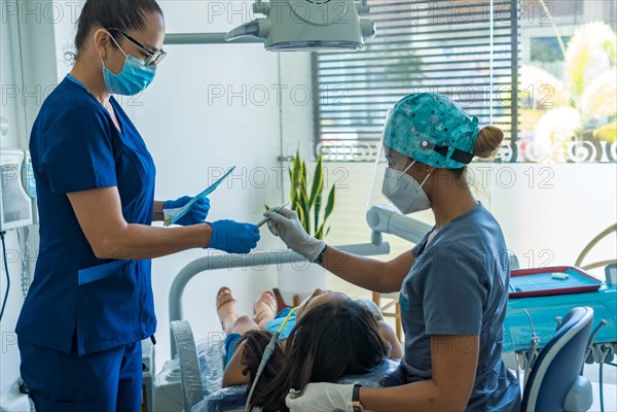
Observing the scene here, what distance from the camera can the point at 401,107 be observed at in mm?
1430

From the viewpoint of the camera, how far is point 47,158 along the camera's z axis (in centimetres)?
135

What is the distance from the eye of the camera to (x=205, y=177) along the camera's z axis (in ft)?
11.2

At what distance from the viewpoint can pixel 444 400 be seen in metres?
1.27

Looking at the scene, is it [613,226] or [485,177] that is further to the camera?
[485,177]

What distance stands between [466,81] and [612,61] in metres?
0.79

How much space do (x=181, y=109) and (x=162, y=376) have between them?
1.68 m

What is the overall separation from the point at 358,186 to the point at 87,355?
116 inches

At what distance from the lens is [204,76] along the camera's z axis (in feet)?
11.3

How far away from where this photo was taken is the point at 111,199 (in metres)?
1.37

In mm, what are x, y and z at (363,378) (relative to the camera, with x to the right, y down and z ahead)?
(134, 419, 1603)

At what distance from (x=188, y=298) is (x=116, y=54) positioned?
212cm

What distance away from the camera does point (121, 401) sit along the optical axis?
158cm

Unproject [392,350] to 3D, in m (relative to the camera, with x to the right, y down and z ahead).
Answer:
(0.25, 0.43, 1.94)

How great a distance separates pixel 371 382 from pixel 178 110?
79.6 inches

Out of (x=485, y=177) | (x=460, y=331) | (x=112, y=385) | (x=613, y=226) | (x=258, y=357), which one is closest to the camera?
(x=460, y=331)

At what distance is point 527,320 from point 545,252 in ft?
7.00

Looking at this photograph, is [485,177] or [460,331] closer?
[460,331]

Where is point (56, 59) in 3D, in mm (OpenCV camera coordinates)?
(-886, -514, 2312)

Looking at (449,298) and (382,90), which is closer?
(449,298)

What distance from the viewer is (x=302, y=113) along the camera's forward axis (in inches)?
173

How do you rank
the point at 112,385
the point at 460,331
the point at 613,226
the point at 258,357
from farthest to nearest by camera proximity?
the point at 613,226 → the point at 258,357 → the point at 112,385 → the point at 460,331

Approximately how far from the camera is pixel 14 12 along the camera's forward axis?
2277 mm
